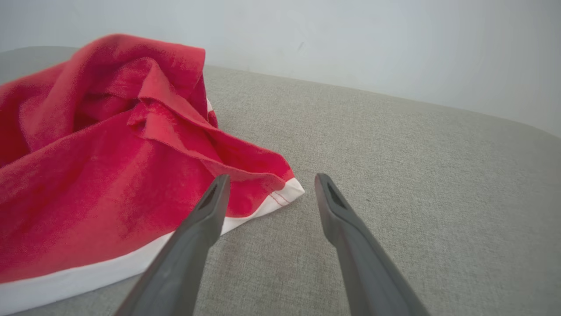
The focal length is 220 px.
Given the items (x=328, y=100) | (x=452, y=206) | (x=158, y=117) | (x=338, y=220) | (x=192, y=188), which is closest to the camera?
(x=338, y=220)

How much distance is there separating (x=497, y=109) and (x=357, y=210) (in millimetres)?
465

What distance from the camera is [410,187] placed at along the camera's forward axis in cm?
17.6

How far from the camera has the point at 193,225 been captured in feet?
0.25

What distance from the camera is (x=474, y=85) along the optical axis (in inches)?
15.31

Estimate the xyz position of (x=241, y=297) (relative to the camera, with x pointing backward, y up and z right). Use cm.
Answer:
(-11.8, -7.8, -2.1)

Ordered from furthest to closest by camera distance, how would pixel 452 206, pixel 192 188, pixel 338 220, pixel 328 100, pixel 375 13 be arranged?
pixel 375 13, pixel 328 100, pixel 452 206, pixel 192 188, pixel 338 220

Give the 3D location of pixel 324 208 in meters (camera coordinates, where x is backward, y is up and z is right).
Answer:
(-0.092, -0.022, 0.019)

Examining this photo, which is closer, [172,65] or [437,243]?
[172,65]

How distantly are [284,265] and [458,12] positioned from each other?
0.45 m

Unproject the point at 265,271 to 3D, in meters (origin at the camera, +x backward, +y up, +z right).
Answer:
(-0.127, -0.068, -0.009)

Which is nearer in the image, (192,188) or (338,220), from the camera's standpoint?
(338,220)

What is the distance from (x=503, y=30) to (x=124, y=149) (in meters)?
0.53

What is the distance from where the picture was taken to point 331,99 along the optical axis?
0.892 ft

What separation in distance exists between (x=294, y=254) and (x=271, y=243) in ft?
0.05

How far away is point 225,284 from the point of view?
0.399 ft

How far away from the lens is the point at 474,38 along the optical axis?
0.34m

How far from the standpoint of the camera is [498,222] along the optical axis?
161mm

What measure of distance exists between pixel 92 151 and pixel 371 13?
42.8cm

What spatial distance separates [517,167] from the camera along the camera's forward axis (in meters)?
0.21

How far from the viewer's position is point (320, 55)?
42.6cm

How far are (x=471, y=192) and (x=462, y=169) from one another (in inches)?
1.12

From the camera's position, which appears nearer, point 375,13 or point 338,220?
point 338,220
